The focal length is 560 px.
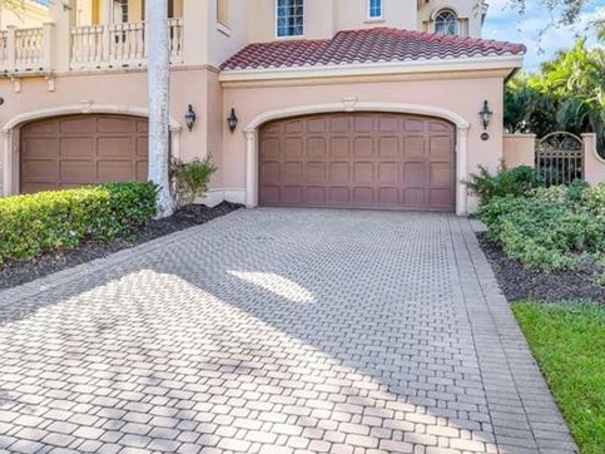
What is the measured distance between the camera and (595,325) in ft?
19.0

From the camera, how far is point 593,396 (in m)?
4.26

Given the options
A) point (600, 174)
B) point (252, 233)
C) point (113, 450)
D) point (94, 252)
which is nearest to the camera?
point (113, 450)

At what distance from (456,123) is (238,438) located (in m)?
12.0

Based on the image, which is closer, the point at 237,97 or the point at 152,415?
the point at 152,415

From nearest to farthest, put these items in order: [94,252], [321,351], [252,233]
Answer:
[321,351], [94,252], [252,233]

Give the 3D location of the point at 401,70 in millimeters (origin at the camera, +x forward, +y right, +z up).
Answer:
(14113, 2415, 3940)

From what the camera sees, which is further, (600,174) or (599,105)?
(599,105)

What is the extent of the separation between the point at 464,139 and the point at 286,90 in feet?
15.3

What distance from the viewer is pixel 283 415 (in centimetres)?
389

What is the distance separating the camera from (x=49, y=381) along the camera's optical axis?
423cm

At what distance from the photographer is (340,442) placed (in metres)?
3.58

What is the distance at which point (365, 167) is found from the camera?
1504cm

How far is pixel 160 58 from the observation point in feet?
39.5

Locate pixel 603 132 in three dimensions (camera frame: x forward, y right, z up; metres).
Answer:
(18.92, 9.51, 3.12)

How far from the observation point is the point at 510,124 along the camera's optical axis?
843 inches

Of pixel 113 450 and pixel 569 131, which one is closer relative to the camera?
pixel 113 450

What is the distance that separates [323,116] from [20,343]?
1129 centimetres

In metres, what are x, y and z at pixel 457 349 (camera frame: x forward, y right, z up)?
(5.29, 1.35, -1.06)

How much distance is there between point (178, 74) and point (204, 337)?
10317 millimetres

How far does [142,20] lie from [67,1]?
6.90ft

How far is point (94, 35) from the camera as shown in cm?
1453

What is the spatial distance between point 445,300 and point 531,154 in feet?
29.1
